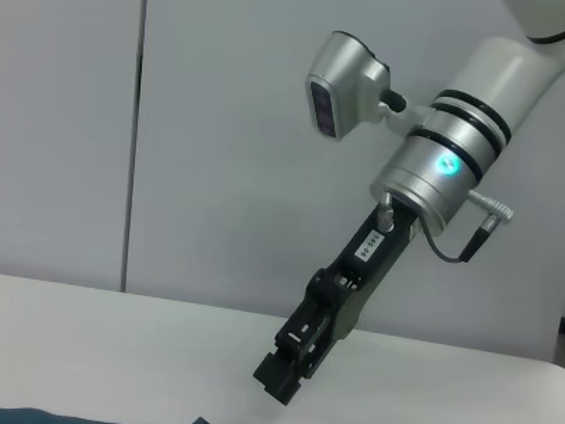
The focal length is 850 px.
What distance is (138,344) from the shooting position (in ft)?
2.25

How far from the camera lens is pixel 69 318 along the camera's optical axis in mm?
716

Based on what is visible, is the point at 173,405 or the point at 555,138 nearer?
the point at 173,405

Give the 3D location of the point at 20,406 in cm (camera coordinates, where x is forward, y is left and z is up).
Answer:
(56.8, 17.5, -13.1)

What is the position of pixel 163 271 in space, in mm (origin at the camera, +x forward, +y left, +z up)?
(794, 111, -56)

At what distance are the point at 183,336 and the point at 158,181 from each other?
0.482 ft

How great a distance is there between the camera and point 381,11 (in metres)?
0.72

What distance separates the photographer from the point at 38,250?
79.5 cm

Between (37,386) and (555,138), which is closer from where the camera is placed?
(37,386)

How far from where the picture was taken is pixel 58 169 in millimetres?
774

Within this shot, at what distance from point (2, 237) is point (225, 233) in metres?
0.21

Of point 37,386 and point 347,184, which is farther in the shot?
point 347,184

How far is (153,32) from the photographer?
73.6cm

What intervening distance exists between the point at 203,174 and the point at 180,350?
0.547 ft

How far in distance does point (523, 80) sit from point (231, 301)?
0.35 m

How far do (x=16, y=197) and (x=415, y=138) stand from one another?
39.8 centimetres

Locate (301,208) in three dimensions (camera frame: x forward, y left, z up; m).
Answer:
(0.774, -0.017, 0.003)

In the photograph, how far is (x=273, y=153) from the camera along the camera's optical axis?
2.497 feet

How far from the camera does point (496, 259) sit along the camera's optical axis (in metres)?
0.77

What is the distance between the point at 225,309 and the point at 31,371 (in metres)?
0.21

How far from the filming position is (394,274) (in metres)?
0.78
